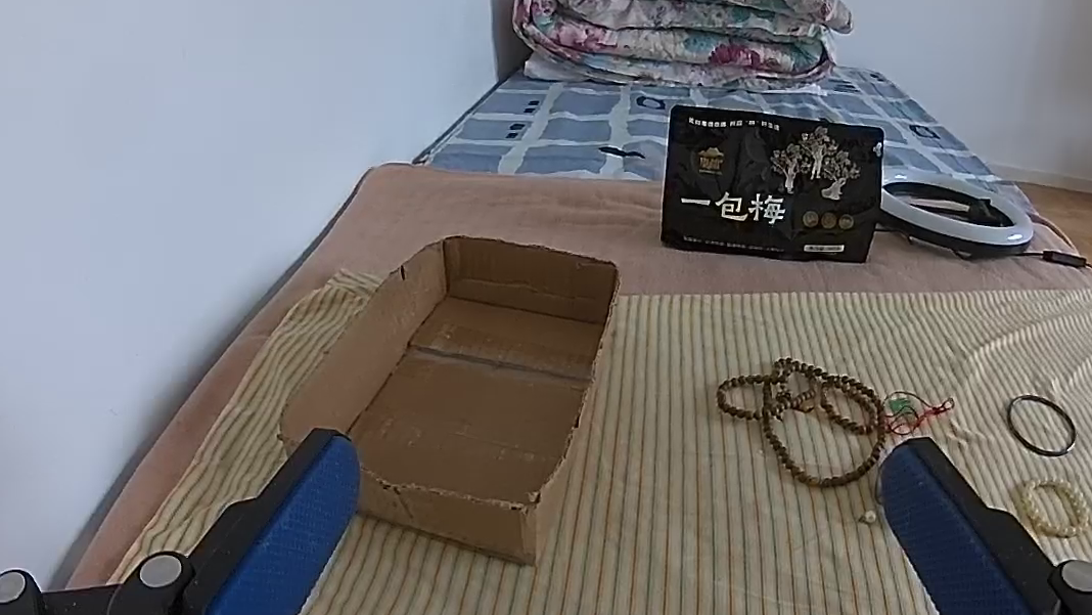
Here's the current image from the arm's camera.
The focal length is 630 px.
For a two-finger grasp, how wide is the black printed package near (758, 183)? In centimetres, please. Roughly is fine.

Probably around 15 centimetres.

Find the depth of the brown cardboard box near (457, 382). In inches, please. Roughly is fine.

18 inches or so.

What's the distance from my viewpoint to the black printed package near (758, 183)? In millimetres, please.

I'd estimate 651 millimetres.

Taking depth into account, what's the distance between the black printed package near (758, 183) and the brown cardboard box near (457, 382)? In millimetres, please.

I'd say 372 millimetres.

